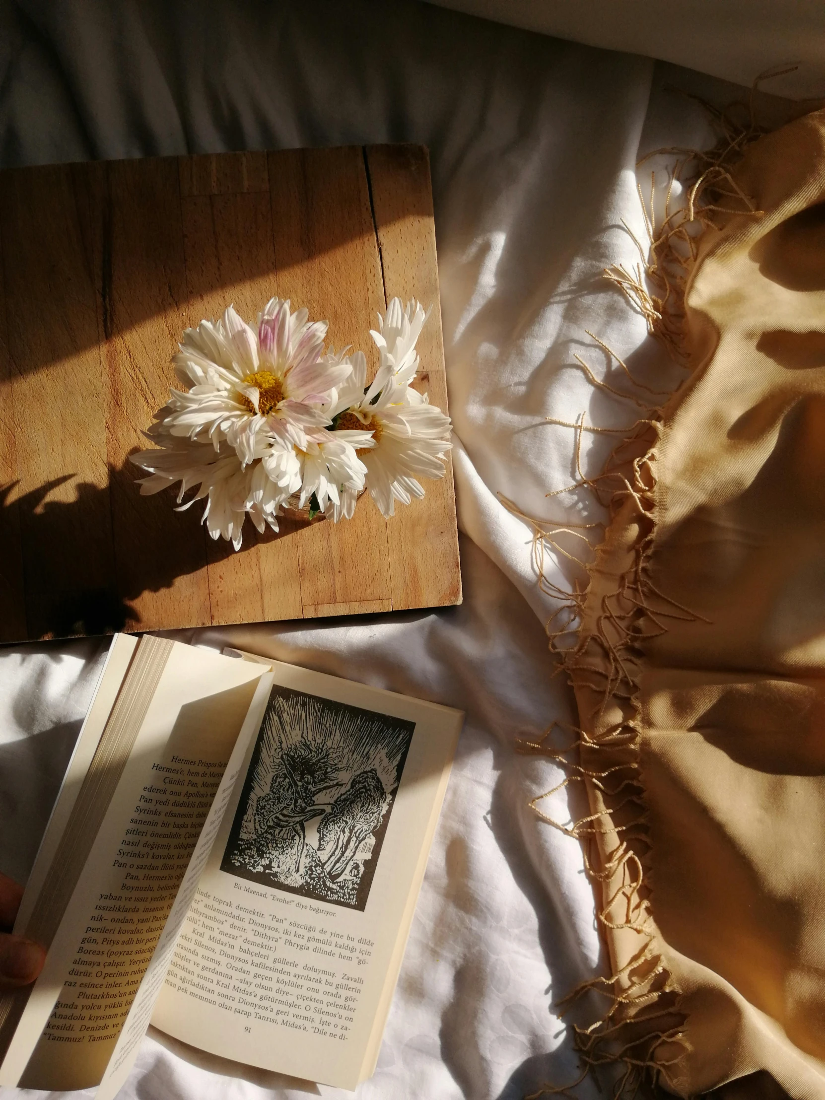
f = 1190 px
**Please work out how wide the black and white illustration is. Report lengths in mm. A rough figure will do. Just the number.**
72

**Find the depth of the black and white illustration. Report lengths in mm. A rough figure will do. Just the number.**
580

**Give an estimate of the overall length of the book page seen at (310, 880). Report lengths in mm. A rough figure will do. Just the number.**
190

